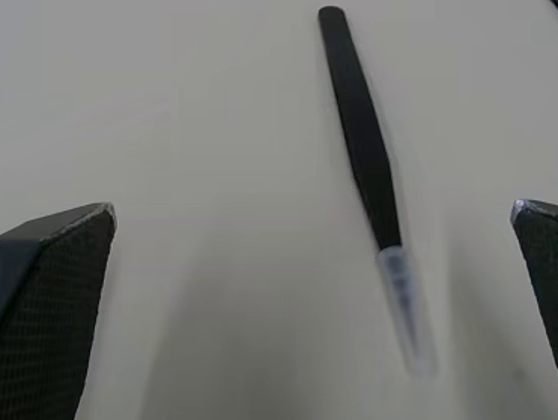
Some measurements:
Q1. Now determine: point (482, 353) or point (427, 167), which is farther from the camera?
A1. point (427, 167)

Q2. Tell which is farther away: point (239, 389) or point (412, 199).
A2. point (412, 199)

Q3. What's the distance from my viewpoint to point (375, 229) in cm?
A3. approx. 12.7 centimetres

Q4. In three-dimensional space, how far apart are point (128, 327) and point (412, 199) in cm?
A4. approx. 6.6 centimetres

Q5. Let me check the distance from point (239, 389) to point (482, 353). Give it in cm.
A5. approx. 4.4 centimetres

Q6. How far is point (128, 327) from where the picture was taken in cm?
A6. approx. 11.1 centimetres

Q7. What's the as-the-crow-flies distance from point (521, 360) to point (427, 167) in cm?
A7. approx. 4.8 centimetres

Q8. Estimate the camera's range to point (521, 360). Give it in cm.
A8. approx. 10.9 centimetres

